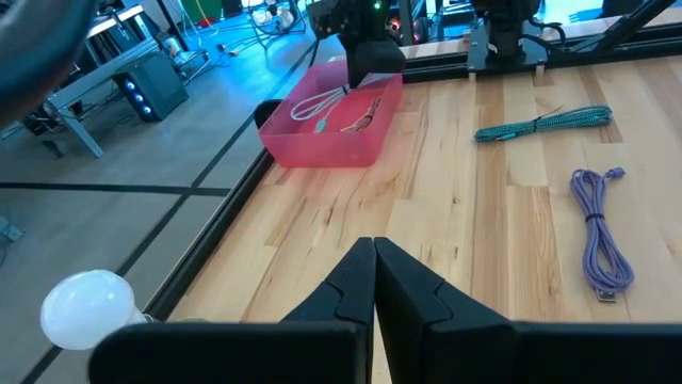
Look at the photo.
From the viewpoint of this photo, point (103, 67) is 3.10 m away.
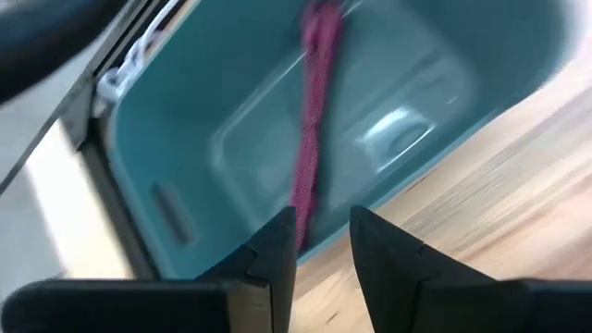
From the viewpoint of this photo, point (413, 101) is 0.19 m away.
